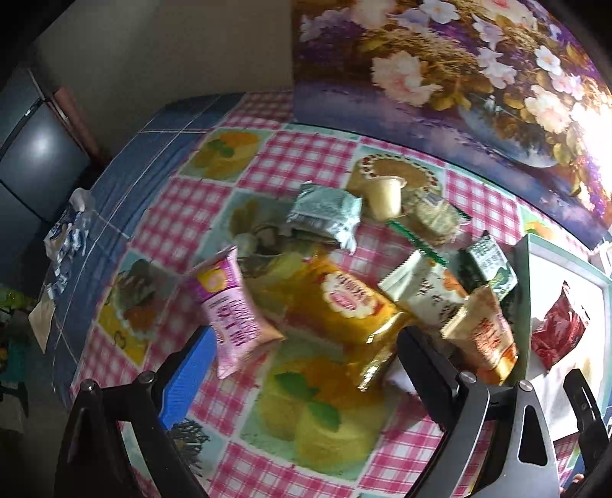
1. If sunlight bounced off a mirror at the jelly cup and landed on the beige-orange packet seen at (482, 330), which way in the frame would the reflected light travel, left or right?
right
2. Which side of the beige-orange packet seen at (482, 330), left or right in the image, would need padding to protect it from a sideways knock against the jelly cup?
left
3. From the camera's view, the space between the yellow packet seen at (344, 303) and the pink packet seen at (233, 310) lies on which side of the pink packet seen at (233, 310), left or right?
right
